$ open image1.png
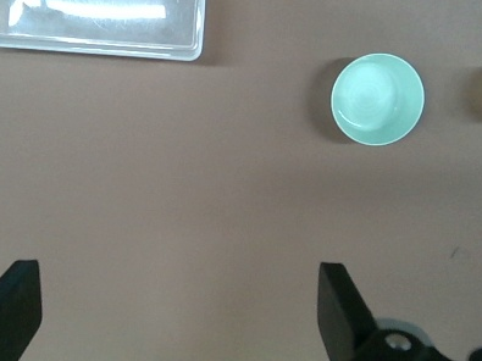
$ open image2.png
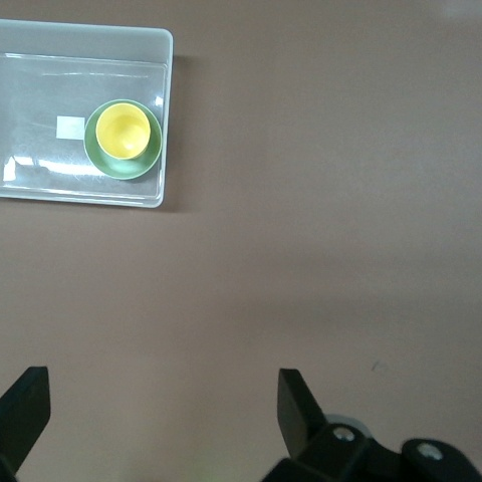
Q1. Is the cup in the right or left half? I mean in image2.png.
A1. left

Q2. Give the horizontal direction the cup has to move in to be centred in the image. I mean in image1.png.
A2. left

